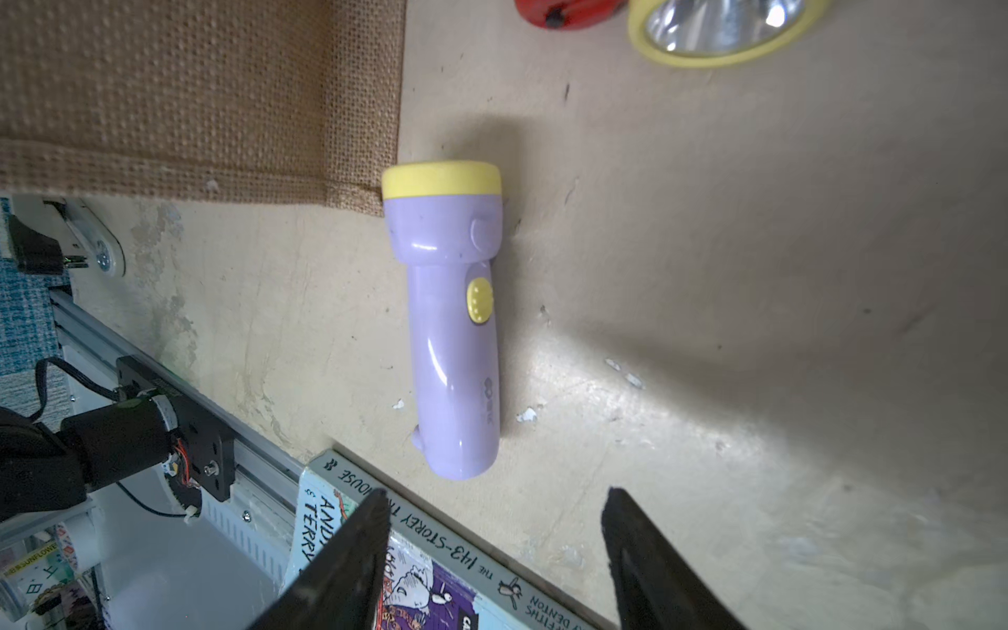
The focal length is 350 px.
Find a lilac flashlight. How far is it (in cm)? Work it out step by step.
Pixel: (453, 326)
Endpoints: (440, 161), (456, 480)
Apparent size = sqrt((456 - 440)**2 + (480 - 161)**2) = 319 px
True size ~ 11.8 cm
Distance = focal length * true size / apparent size = 350 * 11.8 / 319 = 12.9 cm
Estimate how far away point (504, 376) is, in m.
0.168
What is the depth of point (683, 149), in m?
0.120
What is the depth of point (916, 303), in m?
0.101
